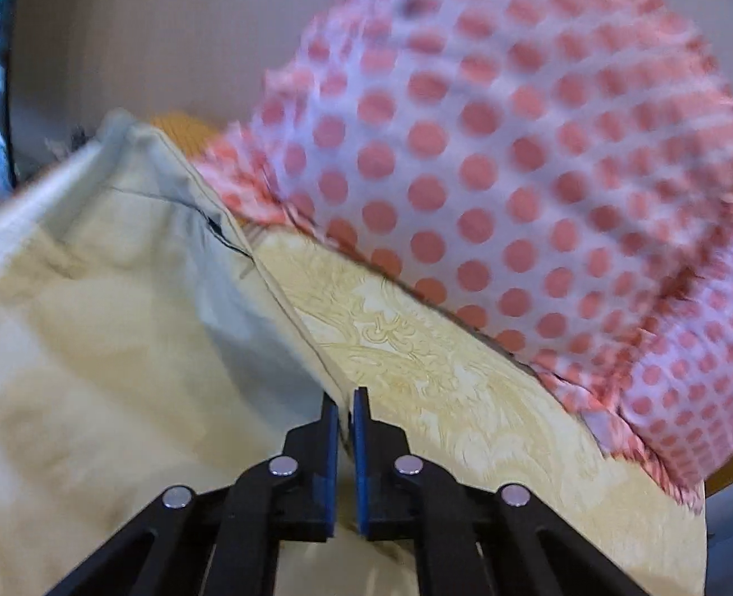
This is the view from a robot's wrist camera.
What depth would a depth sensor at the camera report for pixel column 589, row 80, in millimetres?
198
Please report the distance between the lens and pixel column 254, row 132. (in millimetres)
312
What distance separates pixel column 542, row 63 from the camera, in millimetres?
201
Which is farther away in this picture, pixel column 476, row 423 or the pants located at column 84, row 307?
pixel column 476, row 423
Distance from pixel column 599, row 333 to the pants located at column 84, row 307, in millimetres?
417
